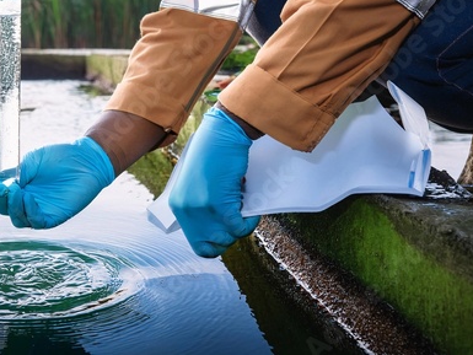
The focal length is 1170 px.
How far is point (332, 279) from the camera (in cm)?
125.3
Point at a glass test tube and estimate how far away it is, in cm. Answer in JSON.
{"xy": [4, 79], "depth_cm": 112.1}
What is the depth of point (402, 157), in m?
1.193
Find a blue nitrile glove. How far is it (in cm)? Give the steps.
Location: (213, 186)
Edge pixels: (208, 256), (219, 109)
Size in pixels = √((219 - 208)² + (256 - 109)²) = 147 px
Actual size ≈ 14.3 cm
Depth = focal length · actual size / size in pixels = 1170 · 14.3 / 147 = 113.8 cm
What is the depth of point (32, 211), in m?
1.180
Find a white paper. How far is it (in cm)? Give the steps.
Location: (333, 163)
Edge pixels: (149, 215), (429, 134)
Size in pixels = √((429 - 149)² + (215 - 134)²) = 291 px
Actual size ≈ 29.9 cm
Depth = focal length · actual size / size in pixels = 1170 · 29.9 / 291 = 120.2 cm
